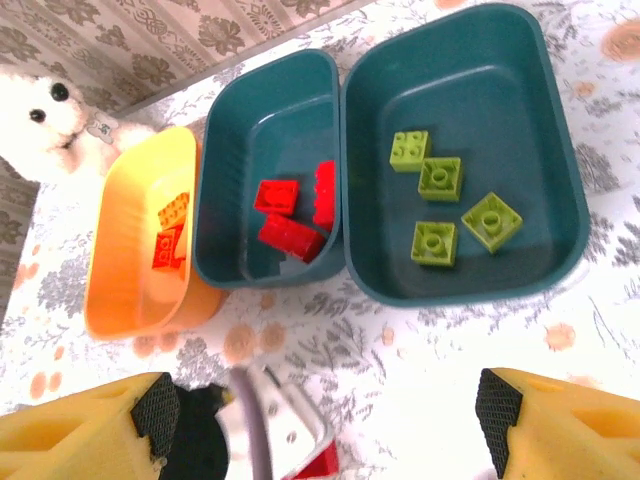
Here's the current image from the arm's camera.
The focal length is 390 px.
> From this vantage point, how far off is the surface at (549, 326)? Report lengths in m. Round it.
0.28 meters
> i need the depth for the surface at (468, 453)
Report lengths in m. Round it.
0.28 meters
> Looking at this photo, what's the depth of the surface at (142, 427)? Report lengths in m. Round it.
0.08 meters
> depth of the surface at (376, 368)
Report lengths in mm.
333 millimeters
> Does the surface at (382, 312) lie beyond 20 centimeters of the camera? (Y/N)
Y
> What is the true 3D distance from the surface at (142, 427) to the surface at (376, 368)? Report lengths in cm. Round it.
28 centimeters
